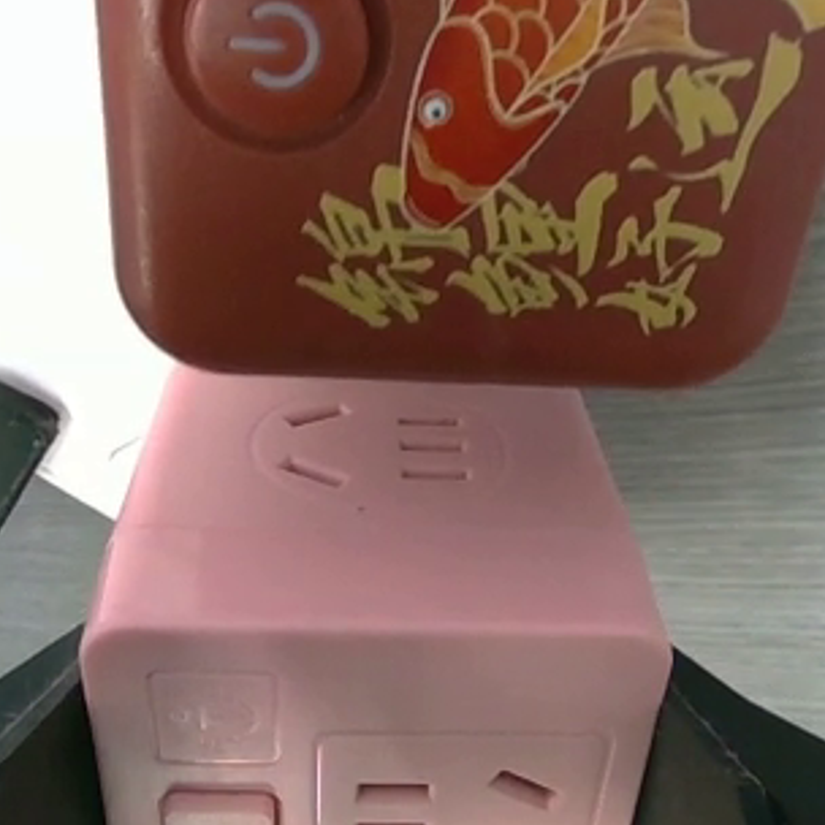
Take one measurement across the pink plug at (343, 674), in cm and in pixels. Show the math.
Physical size: about 5.7 cm
Edges: (85, 674), (666, 674)
Size in pixels = 666 - 85 = 581 px
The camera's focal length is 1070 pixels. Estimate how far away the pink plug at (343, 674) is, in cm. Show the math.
Depth = focal length * physical size / size in pixels = 1070 * 5.7 / 581 = 10.5 cm
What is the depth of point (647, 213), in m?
0.083
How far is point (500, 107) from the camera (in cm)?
7.8
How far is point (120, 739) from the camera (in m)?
0.106
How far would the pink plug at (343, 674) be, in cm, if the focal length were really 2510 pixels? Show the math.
Depth = focal length * physical size / size in pixels = 2510 * 5.7 / 581 = 24.6 cm
